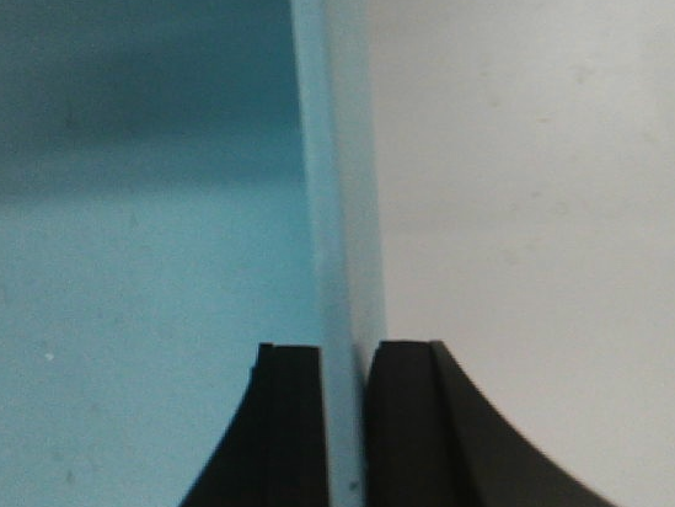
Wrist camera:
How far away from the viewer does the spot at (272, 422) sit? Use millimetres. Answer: 91 mm
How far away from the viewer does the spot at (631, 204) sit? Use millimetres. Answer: 335 mm
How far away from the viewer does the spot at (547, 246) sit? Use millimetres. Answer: 343 mm
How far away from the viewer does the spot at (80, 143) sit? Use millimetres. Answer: 211 mm
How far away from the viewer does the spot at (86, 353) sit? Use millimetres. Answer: 211 mm
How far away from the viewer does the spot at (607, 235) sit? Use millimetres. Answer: 337 mm
